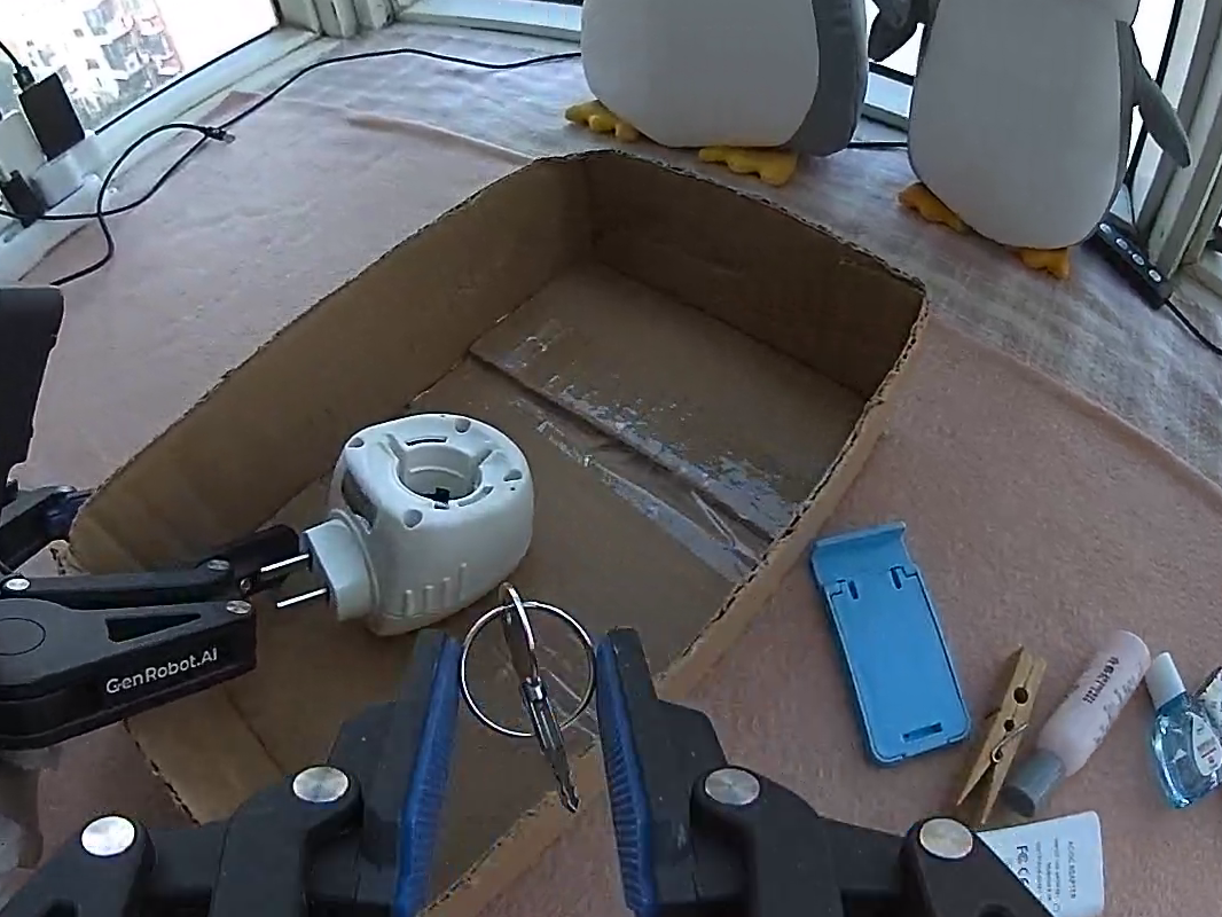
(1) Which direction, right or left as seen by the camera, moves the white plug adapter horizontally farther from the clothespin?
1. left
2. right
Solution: 1
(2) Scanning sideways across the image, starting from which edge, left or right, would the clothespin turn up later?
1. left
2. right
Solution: 1
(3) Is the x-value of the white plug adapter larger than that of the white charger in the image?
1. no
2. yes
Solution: 1
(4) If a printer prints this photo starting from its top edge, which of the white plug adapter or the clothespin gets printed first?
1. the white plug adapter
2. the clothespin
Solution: 1
